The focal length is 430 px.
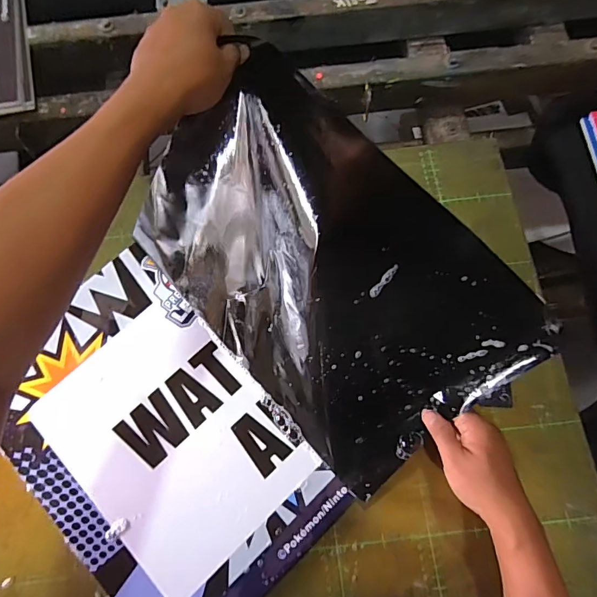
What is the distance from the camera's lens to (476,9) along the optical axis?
2.296 feet

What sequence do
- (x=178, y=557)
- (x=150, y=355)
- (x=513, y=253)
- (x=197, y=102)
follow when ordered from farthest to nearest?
(x=513, y=253) > (x=150, y=355) > (x=178, y=557) > (x=197, y=102)

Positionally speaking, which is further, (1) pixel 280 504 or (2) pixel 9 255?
(1) pixel 280 504

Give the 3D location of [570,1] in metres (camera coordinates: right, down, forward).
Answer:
(0.406, -0.443, 0.704)

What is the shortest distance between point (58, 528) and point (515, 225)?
0.666 meters

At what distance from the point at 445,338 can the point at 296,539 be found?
263mm

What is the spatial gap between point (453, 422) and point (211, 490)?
0.885 feet

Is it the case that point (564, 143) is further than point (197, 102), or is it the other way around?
point (564, 143)

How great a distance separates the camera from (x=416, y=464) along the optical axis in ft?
1.591

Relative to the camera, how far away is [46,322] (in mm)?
270

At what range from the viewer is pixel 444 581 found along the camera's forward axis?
44.8cm

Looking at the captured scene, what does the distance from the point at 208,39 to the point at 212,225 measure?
18.8cm

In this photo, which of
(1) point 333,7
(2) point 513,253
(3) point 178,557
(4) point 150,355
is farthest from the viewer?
(1) point 333,7

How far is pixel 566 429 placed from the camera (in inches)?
19.75

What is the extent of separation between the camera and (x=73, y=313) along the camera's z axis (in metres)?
0.534

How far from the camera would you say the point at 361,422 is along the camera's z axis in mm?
457

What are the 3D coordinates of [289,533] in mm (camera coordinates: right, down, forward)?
(-10, 254, 449)

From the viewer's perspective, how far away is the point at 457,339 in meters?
0.420

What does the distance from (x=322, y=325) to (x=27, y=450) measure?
37.1cm

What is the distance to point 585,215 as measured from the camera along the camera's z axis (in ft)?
2.103

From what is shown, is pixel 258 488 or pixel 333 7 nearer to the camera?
pixel 258 488

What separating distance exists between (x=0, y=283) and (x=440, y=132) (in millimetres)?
623

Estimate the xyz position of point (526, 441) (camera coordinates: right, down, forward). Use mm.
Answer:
(262, 168, 502)
